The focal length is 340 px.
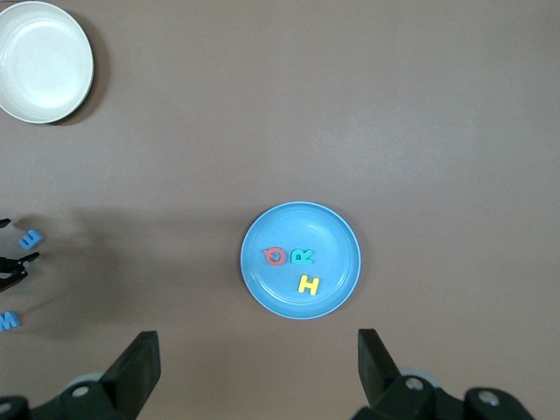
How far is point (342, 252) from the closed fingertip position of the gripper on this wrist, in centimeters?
41.5

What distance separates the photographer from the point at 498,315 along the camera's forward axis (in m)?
0.559

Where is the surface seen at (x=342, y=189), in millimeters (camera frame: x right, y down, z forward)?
(101, -37, 564)

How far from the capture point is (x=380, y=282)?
0.571 m

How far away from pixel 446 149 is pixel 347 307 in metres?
0.309

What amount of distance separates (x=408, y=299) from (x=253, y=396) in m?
0.328

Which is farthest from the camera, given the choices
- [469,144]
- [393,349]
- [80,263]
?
[80,263]

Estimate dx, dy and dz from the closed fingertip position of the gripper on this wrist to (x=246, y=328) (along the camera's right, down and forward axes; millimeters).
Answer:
(-52, 148, 437)

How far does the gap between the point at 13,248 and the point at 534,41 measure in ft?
3.136

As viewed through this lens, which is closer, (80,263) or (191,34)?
(191,34)

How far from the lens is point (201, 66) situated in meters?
0.566

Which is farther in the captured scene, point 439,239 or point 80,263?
point 80,263

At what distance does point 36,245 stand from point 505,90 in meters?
0.851

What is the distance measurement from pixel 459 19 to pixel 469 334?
0.512 meters

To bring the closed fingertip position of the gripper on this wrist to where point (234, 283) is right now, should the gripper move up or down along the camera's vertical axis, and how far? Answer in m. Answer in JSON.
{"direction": "down", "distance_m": 0.068}

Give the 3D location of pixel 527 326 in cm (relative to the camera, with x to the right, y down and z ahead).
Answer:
(40.7, 19.2, 55.6)

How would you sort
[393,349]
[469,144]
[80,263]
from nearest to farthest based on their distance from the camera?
[469,144]
[393,349]
[80,263]

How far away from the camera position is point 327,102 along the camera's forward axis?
0.554 metres

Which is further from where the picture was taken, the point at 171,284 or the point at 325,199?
the point at 171,284

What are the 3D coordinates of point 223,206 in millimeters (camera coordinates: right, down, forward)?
(-100, -8, 584)

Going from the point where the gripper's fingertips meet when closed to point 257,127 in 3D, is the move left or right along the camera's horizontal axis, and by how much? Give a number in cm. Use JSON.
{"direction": "left", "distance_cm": 3.0}

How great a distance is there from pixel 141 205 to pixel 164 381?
1.080 ft

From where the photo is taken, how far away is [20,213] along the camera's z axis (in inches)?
24.37

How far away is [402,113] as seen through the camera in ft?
1.788

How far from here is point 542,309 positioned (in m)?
0.552

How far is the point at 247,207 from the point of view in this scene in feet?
1.905

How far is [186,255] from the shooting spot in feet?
1.961
